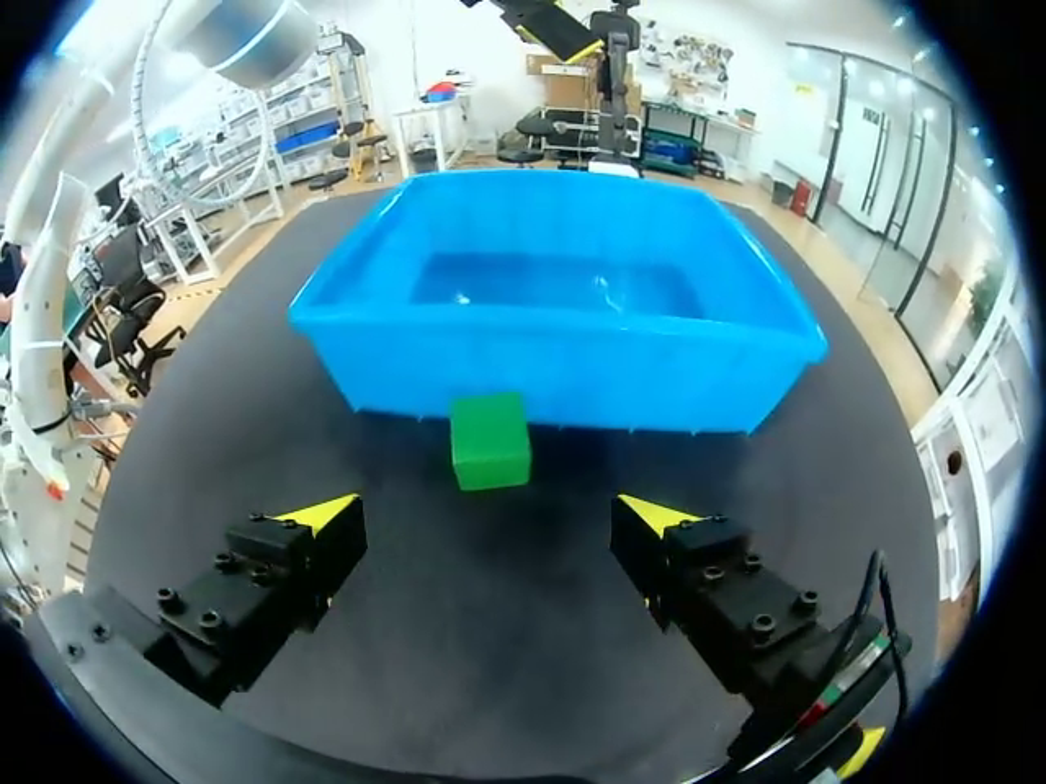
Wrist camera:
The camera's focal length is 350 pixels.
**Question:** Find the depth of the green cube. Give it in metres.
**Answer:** Roughly 0.131 m.

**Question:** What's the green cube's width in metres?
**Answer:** Roughly 0.030 m.

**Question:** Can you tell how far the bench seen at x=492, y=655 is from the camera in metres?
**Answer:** Roughly 0.098 m.

